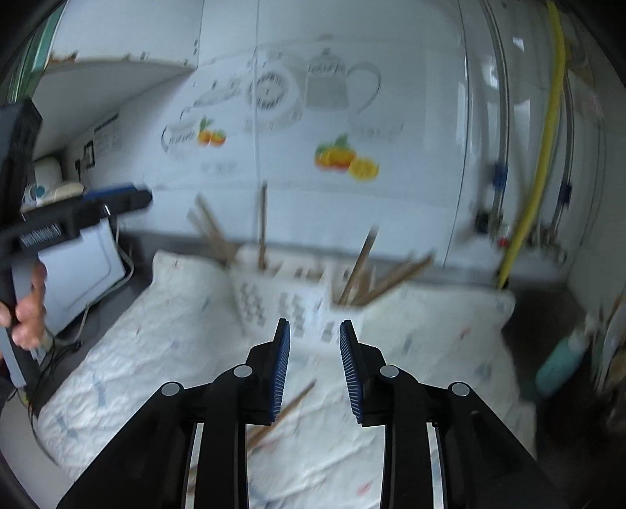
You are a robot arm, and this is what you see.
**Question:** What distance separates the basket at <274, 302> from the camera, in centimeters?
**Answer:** approximately 31.5 centimeters

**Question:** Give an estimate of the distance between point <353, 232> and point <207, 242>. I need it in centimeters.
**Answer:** approximately 29.1 centimeters

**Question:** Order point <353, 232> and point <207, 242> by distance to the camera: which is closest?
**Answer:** point <353, 232>

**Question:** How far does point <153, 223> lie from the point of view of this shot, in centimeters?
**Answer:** approximately 50.4 centimeters

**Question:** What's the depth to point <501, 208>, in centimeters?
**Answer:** approximately 26.3 centimeters

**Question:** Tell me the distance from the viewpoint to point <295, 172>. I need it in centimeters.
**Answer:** approximately 36.4 centimeters

